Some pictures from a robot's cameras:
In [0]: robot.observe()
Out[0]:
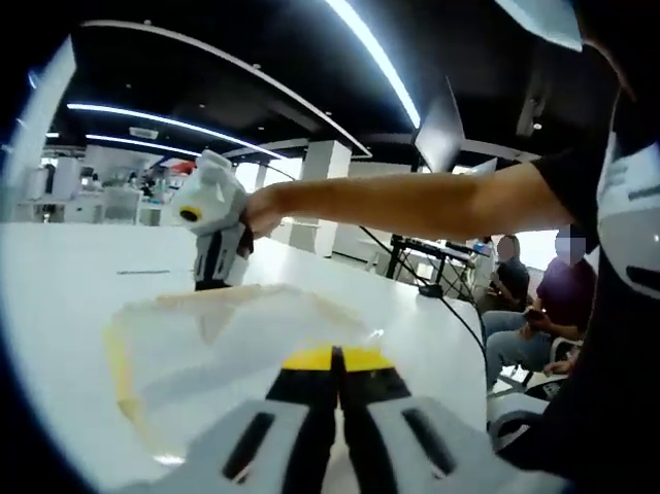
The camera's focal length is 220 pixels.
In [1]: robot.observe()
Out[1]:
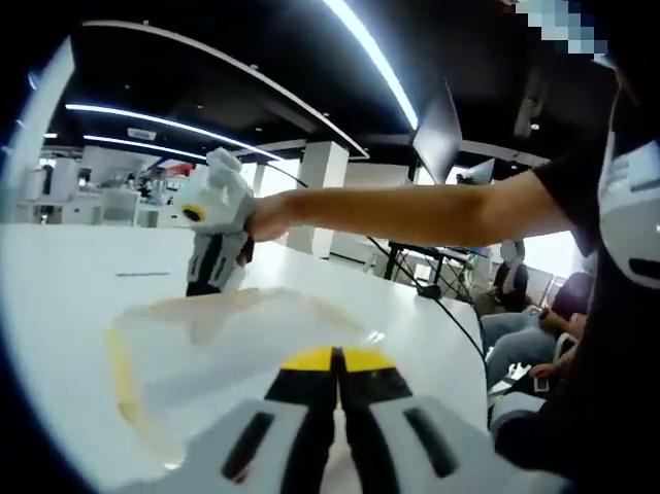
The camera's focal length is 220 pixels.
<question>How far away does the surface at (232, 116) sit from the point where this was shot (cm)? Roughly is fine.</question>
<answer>349 centimetres.</answer>
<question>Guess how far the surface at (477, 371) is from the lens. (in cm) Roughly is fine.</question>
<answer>23 centimetres.</answer>
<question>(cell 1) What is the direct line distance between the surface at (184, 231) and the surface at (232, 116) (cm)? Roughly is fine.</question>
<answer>396 centimetres.</answer>
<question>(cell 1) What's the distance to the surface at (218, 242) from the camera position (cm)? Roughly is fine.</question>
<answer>22 centimetres.</answer>
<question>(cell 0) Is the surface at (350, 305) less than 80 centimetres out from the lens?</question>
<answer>Yes.</answer>
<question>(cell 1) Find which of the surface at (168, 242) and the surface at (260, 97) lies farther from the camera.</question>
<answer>The surface at (260, 97).</answer>
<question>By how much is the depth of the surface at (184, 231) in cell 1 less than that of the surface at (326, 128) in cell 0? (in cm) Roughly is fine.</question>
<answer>324 centimetres.</answer>
